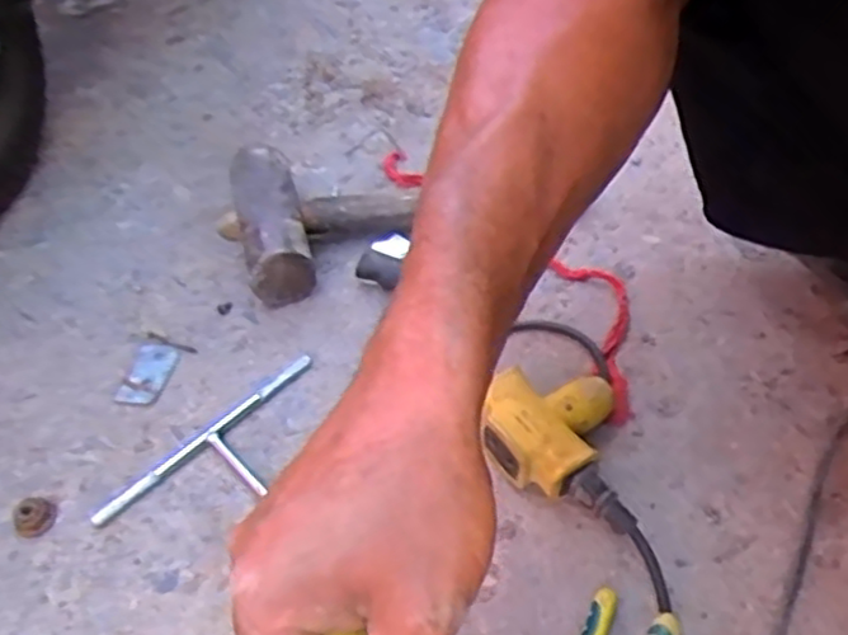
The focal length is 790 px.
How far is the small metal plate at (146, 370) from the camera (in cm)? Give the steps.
Endpoints: (164, 344), (133, 405)
True span ≈ 5.1 cm
Span in pixels = √((164 - 133)² + (405 - 344)²) = 68 px
Distance = focal length × true span / span in pixels = 790 × 5.1 / 68 = 59.2 cm
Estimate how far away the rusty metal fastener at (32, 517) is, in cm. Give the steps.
Endpoints: (12, 516), (56, 516)
True span ≈ 2.8 cm
Span in pixels = 56 - 12 = 44 px
Distance = focal length × true span / span in pixels = 790 × 2.8 / 44 = 50.3 cm
